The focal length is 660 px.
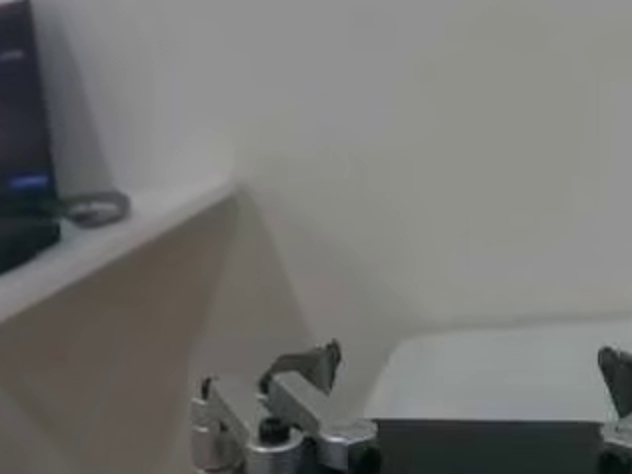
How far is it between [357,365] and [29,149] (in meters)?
0.447

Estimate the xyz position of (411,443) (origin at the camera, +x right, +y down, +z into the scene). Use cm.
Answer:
(2.3, 5.0, 16.1)

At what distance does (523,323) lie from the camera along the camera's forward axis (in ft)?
2.264

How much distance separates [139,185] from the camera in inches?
32.85

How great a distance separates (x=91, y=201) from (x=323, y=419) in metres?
0.562

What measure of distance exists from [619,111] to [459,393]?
308 mm

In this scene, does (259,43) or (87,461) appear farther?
(87,461)

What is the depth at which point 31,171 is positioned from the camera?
816 mm

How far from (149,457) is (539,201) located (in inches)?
25.43

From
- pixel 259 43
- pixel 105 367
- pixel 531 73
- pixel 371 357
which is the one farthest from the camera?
pixel 105 367

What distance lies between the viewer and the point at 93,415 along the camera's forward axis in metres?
0.989

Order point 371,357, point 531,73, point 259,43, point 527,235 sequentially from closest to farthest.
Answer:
point 531,73 < point 527,235 < point 259,43 < point 371,357

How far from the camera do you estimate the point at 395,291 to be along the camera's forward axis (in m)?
0.744

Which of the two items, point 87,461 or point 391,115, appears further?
point 87,461

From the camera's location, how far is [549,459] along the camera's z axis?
0.147 meters

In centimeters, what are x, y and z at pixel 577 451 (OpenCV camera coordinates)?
(6.2, 5.1, 15.0)

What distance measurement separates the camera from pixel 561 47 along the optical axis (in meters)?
0.592

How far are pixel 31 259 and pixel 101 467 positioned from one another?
52.1 centimetres

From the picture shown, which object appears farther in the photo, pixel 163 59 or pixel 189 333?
pixel 189 333

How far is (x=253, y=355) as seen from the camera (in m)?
0.852

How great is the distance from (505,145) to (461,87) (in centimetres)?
7.4

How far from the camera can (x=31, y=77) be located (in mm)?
799

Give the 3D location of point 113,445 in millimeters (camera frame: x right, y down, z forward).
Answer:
(-270, 284, 992)
